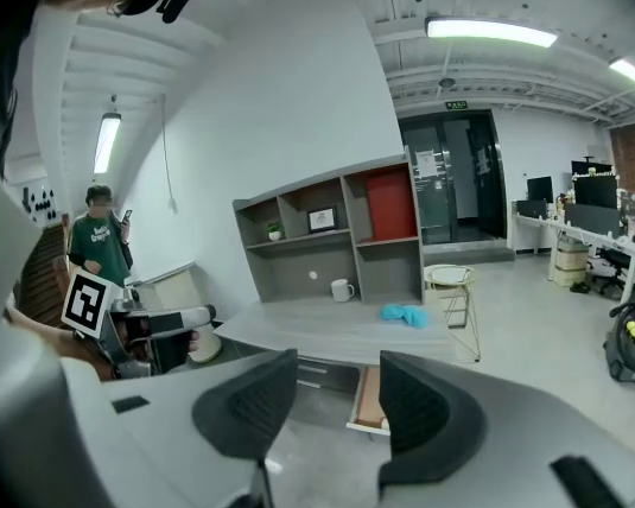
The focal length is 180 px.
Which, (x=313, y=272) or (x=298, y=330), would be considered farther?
(x=313, y=272)

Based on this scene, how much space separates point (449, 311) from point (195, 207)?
239.8 centimetres

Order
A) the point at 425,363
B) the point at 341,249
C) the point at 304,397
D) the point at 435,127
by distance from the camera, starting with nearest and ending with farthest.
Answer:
the point at 425,363, the point at 341,249, the point at 304,397, the point at 435,127

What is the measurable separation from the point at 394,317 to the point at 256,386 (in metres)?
0.629

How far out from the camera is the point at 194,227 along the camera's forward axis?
56.24 inches

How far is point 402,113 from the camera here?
2.411 metres

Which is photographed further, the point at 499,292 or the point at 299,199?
the point at 499,292

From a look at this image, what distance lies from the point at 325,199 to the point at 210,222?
3.191 ft

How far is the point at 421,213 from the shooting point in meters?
3.011

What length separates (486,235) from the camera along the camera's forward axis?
2.657m

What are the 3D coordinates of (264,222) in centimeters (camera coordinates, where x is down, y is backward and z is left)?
(-18.6, -104.6, 31.6)

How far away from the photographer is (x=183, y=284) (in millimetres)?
1214

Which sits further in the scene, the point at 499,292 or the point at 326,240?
the point at 499,292

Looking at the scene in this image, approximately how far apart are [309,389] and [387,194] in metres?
1.356

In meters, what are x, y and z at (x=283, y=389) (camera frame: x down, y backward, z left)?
(0.077, -0.087, 0.021)

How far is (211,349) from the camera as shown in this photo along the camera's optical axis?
1311 millimetres

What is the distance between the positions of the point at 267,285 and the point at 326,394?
2.836 feet

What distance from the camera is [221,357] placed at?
1312 mm

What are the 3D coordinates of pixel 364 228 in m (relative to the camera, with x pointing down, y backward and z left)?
(-0.118, -0.798, -0.216)

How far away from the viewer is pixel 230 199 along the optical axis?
1.137 meters

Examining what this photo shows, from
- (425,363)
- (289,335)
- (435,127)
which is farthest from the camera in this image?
(435,127)

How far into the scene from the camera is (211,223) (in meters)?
1.295

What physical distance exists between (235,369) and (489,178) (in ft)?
13.622
